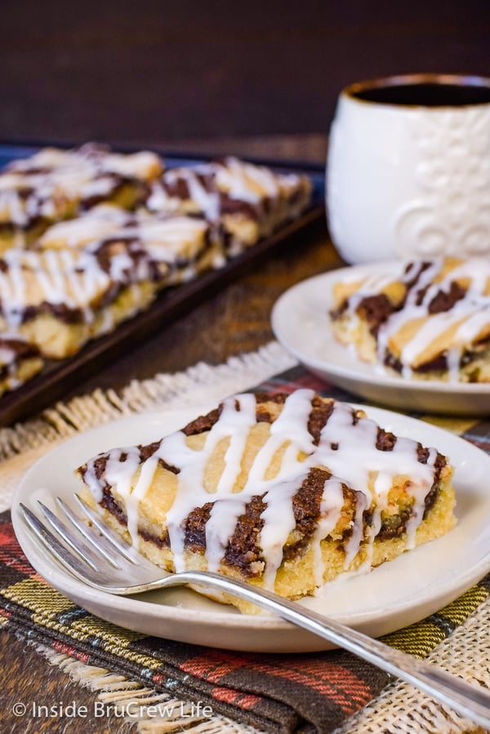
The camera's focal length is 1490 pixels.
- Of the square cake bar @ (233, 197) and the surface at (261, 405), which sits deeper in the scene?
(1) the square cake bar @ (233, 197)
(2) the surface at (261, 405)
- (1) the square cake bar @ (233, 197)
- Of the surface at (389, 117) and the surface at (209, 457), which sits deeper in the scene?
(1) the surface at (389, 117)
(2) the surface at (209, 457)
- (1) the surface at (389, 117)
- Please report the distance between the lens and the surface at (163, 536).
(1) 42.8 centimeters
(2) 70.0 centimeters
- (1) 42.8 centimeters
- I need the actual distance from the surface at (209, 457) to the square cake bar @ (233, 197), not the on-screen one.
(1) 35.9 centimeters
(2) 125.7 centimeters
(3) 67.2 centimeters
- (1) 35.9 centimeters
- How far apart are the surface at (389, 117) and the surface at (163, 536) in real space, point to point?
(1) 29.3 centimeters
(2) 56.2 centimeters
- (1) 29.3 centimeters
